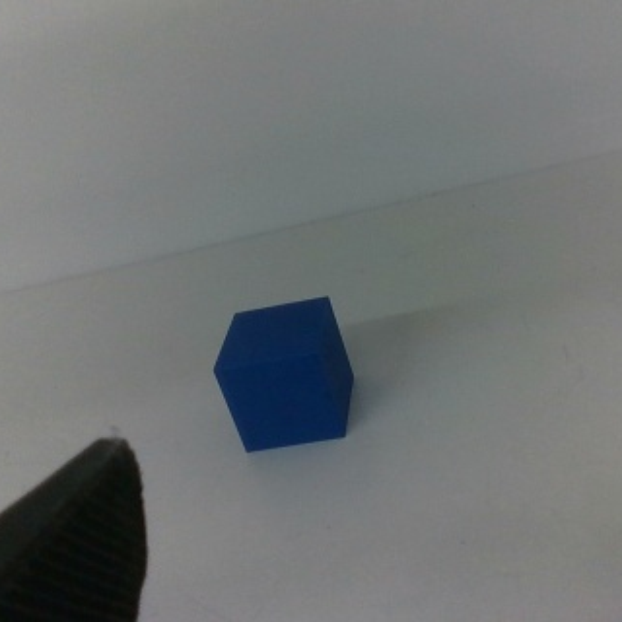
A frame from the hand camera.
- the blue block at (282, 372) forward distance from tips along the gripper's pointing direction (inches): 10.2
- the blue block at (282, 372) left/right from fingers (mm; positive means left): +45
